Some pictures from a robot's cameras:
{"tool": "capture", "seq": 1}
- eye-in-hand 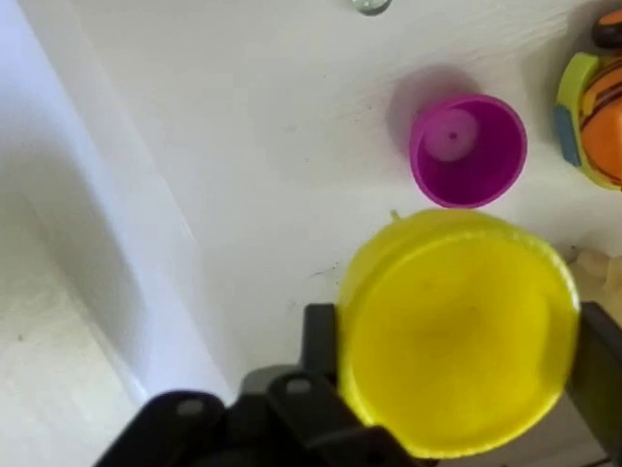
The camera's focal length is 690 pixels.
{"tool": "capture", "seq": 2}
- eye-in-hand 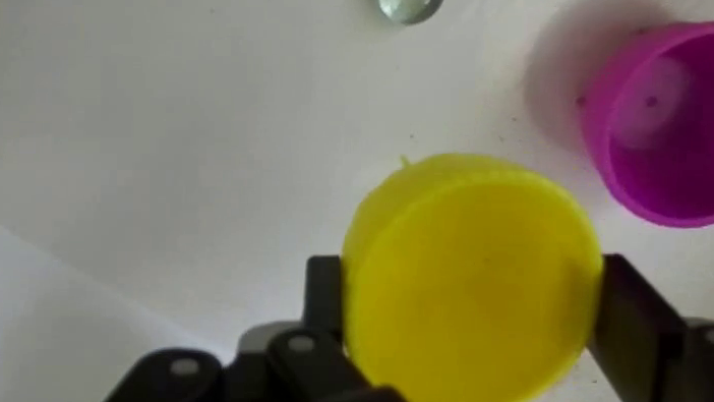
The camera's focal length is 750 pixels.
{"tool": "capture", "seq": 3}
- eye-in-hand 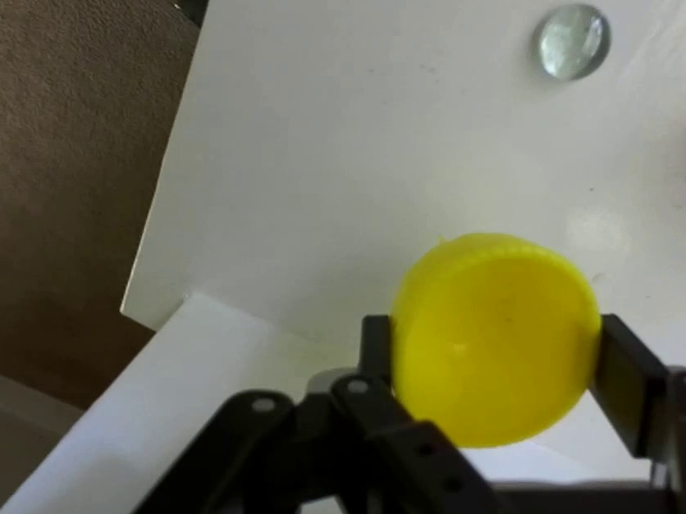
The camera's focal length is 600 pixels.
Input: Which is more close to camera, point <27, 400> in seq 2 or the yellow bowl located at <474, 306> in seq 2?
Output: The yellow bowl located at <474, 306> in seq 2 is nearer the lens.
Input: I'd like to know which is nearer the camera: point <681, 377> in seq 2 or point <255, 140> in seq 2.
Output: Point <681, 377> in seq 2, by the look of it.
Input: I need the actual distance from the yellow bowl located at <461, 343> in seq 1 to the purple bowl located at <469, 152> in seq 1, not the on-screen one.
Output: About 0.237 m, straight-line.
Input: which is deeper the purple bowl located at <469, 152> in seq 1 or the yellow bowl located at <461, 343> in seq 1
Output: I think the purple bowl.
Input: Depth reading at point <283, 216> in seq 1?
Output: 0.397 m, roughly.
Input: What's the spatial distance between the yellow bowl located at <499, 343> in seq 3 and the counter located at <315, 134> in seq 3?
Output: Around 0.095 m, point to point.
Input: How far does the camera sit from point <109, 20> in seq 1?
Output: 0.342 m, roughly.
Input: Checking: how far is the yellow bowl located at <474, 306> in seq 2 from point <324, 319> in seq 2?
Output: 0.043 m or so.
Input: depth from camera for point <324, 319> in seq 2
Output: Around 0.135 m.
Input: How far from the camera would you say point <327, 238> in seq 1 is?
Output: Depth: 0.405 m.
